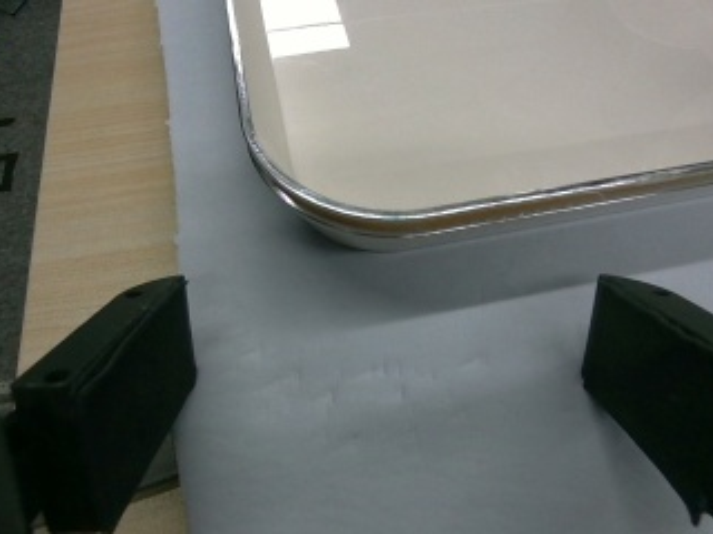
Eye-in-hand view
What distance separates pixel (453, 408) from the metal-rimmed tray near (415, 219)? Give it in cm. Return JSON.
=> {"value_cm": 4.0}
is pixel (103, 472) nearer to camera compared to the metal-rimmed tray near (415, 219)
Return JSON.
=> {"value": true}
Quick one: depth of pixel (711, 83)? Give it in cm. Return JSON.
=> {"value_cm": 13.3}
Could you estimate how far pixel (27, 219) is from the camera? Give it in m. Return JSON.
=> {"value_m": 0.876}
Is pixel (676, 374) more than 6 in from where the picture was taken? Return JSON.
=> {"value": false}
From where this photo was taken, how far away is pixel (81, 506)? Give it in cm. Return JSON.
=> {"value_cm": 6.0}
